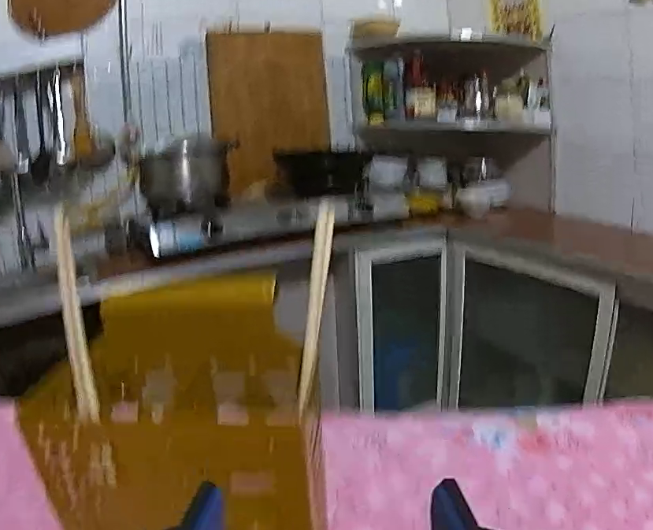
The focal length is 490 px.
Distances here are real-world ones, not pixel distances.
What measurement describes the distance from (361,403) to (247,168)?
0.870 m

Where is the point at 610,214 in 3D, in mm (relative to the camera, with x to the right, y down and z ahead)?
(957, -214, 1454)

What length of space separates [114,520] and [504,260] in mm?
1133

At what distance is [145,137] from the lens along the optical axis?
1482 mm

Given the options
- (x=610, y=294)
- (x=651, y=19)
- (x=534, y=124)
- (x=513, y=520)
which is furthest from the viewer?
(x=534, y=124)

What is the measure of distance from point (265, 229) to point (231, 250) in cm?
10.2

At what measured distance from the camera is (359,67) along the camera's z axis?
1.798 m

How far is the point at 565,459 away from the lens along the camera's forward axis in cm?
33.4

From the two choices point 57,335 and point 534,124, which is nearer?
point 57,335

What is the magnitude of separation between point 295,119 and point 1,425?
4.819 feet

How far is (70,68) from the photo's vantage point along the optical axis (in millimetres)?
1274

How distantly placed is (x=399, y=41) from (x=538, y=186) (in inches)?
28.86

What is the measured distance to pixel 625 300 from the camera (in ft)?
2.871

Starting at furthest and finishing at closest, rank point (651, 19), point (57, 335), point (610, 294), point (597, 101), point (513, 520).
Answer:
point (597, 101), point (651, 19), point (57, 335), point (610, 294), point (513, 520)

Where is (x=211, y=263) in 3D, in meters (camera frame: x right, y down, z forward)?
(-0.253, -0.008, 1.057)

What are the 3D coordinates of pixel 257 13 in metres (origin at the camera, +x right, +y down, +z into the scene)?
(-0.241, -0.921, 1.577)

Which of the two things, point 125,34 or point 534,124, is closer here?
point 125,34

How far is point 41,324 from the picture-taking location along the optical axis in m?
0.976

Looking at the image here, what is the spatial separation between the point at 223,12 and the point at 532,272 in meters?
1.307

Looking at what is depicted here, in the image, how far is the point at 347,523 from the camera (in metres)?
0.288

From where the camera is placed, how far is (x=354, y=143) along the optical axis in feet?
6.063

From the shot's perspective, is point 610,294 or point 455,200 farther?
point 455,200

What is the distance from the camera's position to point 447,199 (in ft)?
5.476
